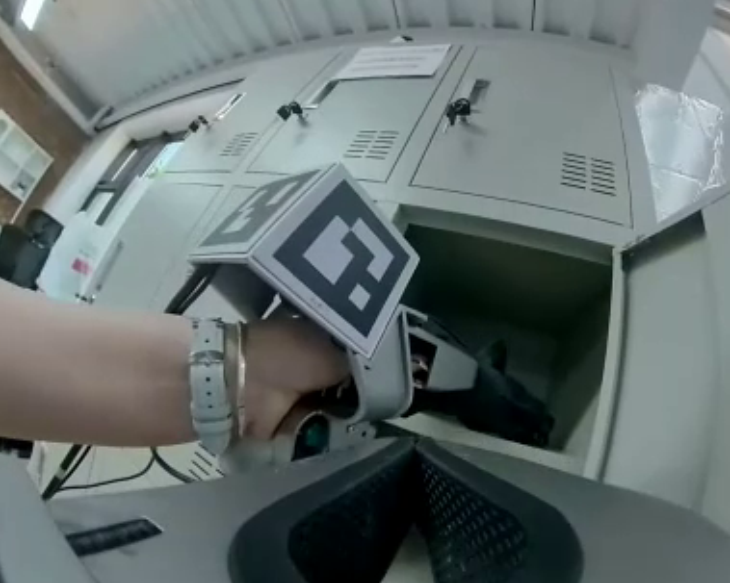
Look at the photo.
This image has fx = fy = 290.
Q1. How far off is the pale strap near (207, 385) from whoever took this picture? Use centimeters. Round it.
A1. about 12 centimeters

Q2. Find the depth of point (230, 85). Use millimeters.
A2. about 1842 millimeters

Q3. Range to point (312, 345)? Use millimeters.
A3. about 139 millimeters

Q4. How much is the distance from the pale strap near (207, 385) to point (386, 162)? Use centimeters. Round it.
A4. about 33 centimeters

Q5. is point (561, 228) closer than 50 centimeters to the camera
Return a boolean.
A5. true

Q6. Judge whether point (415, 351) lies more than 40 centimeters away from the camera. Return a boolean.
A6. false

